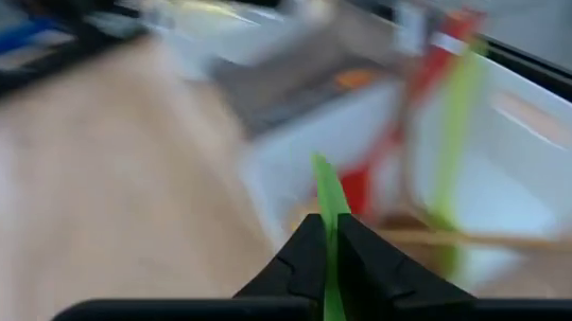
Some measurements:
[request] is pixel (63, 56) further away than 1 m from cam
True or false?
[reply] false
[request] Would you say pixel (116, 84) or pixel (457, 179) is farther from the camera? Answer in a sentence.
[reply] Pixel (116, 84), it's more distant.
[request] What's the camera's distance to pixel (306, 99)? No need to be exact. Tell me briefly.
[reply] Looks like 0.40 m.
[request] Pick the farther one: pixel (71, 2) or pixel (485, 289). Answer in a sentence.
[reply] I think pixel (71, 2).
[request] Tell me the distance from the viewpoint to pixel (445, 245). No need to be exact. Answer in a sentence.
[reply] I'd say 0.21 m.
